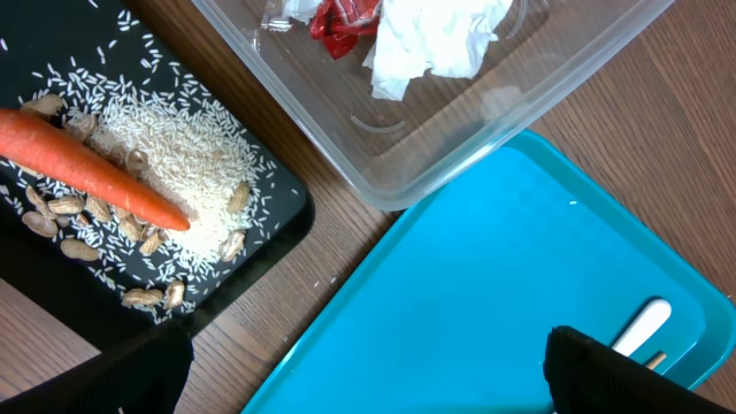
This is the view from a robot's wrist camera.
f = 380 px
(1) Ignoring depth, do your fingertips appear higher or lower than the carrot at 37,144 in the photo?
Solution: lower
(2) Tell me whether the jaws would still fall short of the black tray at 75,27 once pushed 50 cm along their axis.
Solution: no
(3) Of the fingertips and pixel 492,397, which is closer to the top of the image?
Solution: the fingertips
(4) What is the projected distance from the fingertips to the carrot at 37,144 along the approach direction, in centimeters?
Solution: 14.9
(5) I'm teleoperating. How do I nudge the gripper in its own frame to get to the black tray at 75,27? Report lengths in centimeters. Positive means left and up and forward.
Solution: (18.9, 7.2, 19.3)
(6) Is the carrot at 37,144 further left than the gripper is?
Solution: yes
